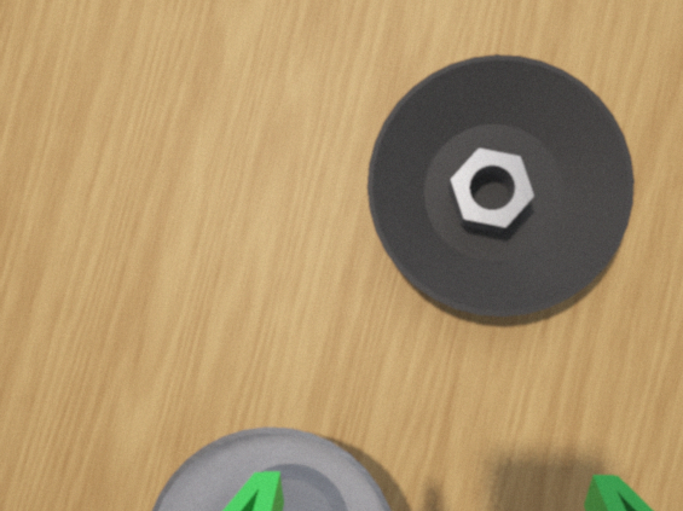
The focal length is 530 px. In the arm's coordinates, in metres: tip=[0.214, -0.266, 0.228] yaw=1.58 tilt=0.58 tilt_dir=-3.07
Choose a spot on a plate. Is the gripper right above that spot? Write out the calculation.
Plate: pixel (557, 166)
Spot straight below the gripper: (417, 378)
Offset right in the picture: about 0.078 m
Offset up in the picture: about 0.121 m
Picture right, in the arm's axes = (cos(yaw), sin(yaw)) = (cos(1.58), sin(1.58)) = (-0.009, 1.000)
Picture up, in the arm's axes = (-sin(yaw), cos(yaw)) = (-1.000, -0.009)
Move = offset right * picture right + offset up * picture up = 0.078 * (-0.009, 1.000) + 0.121 * (-1.000, -0.009) = (-0.122, 0.077) m
Target = tip + move = (0.214, -0.266) + (-0.122, 0.077) = (0.092, -0.189) m
Distance to move = sqrt((-0.122)^2 + 0.077^2) = 0.144 m
Lined up (within 0.02 m)? 0.144 >= 0.02, so no
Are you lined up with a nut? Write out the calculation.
Nut: pixel (505, 174)
Spot straight below the gripper: (417, 378)
Offset right in the picture: about 0.046 m
Offset up in the picture: about 0.113 m
Picture right, in the arm's axes = (cos(yaw), sin(yaw)) = (cos(1.58), sin(1.58)) = (-0.009, 1.000)
Picture up, in the arm's axes = (-sin(yaw), cos(yaw)) = (-1.000, -0.009)
Move = offset right * picture right + offset up * picture up = 0.046 * (-0.009, 1.000) + 0.113 * (-1.000, -0.009) = (-0.113, 0.045) m
Target = tip + move = (0.214, -0.266) + (-0.113, 0.045) = (0.101, -0.221) m
Distance to move = sqrt((-0.113)^2 + 0.045^2) = 0.122 m
Lined up (within 0.02 m)? 0.122 >= 0.02, so no
